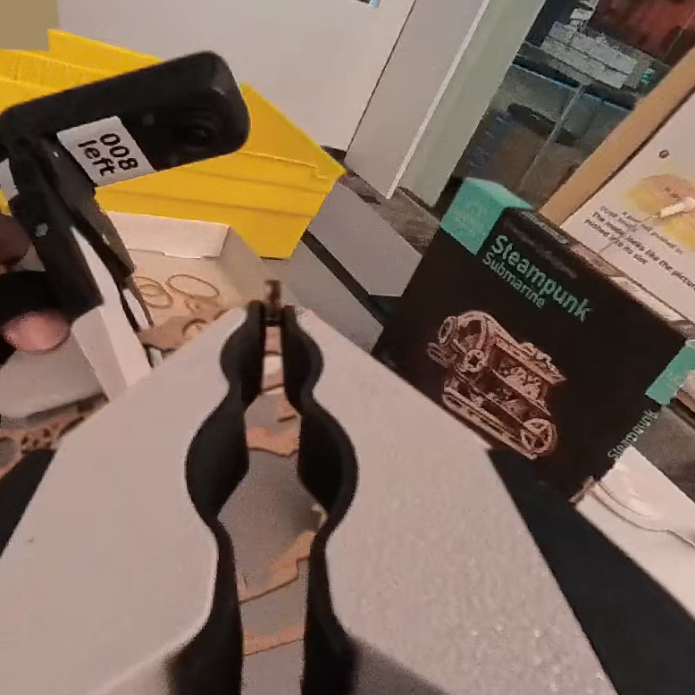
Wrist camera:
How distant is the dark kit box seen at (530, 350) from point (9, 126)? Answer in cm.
34.2
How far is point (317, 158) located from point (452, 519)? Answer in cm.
62.4
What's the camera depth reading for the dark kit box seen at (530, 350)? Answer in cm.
49.4
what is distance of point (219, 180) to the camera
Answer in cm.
59.1
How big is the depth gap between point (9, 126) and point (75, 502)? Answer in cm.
22.7
